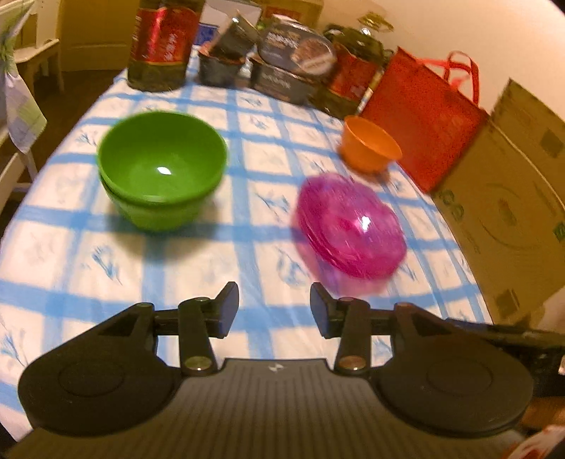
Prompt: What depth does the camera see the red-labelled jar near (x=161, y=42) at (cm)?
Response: 42.9 cm

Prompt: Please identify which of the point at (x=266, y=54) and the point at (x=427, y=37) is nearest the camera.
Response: the point at (x=266, y=54)

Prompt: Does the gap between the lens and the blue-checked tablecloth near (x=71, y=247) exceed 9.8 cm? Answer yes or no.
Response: yes

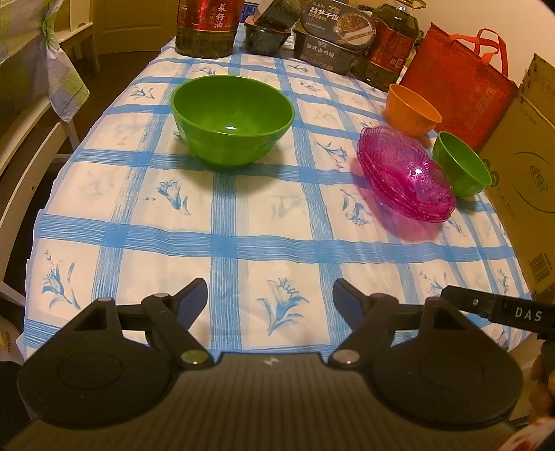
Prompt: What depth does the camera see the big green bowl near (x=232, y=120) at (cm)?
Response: 34.4 cm

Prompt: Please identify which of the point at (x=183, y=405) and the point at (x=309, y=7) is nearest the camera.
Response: the point at (x=183, y=405)

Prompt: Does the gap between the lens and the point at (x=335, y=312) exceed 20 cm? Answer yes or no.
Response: yes

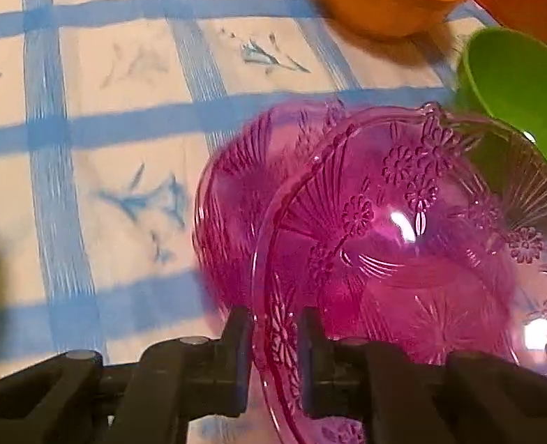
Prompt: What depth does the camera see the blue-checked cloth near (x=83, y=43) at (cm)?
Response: 33.9 cm

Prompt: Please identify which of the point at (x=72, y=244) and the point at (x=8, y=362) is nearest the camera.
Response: the point at (x=8, y=362)

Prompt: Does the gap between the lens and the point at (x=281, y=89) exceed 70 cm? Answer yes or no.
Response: no

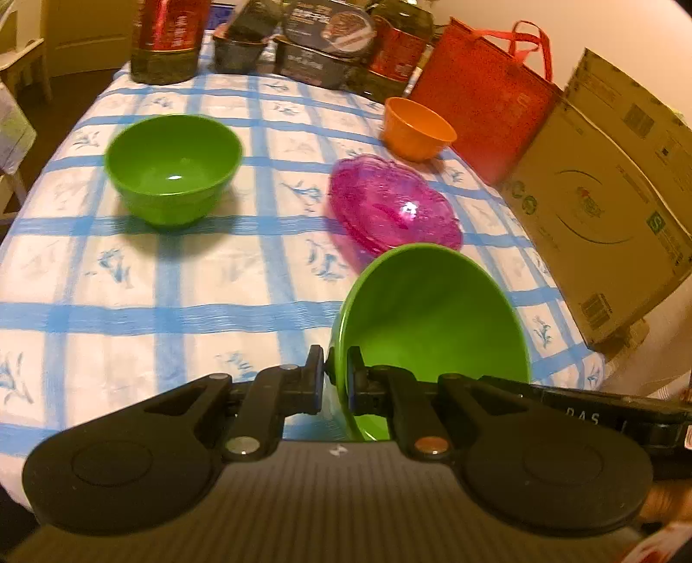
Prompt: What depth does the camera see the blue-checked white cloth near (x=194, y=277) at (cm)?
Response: 29.0 cm

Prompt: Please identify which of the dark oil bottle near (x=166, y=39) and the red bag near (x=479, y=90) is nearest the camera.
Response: the dark oil bottle

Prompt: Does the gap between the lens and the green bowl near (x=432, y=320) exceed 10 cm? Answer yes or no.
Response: yes

